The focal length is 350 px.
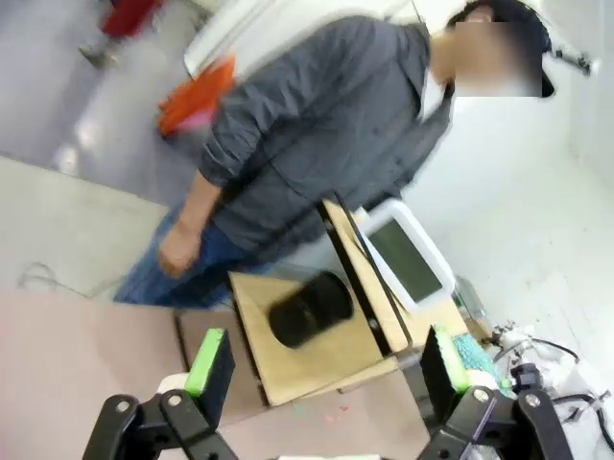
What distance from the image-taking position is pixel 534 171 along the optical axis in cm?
282.4

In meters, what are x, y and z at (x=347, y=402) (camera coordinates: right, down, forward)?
(0.095, 0.403, 0.765)

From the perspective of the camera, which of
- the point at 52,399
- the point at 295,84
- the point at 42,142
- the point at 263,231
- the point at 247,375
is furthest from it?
the point at 42,142

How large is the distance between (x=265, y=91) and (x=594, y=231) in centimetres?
325.5

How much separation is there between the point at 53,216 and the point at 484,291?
3309 millimetres

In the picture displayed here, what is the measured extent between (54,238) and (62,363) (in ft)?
4.060

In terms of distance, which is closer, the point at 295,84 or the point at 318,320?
the point at 318,320

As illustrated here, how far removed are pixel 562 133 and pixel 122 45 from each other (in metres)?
3.996

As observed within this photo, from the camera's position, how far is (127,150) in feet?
6.383

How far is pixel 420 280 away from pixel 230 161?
0.364m

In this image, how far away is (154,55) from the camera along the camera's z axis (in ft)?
9.288

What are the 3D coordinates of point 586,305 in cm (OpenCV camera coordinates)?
(245.1, 61.9, 231.8)

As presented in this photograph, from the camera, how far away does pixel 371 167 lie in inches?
26.29

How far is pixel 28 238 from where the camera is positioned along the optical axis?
116.0 centimetres

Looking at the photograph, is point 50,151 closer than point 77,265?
No

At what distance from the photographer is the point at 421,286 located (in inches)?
15.22

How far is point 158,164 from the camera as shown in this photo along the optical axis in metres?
2.130

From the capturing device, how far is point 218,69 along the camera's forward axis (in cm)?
200.6

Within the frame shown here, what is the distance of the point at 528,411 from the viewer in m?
0.079

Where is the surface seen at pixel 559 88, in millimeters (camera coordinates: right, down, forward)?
(1855, -1080, 1922)

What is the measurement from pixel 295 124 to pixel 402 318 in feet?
1.288

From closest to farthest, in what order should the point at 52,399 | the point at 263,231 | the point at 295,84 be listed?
1. the point at 52,399
2. the point at 295,84
3. the point at 263,231

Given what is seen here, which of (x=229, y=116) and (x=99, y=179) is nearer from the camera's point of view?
(x=229, y=116)
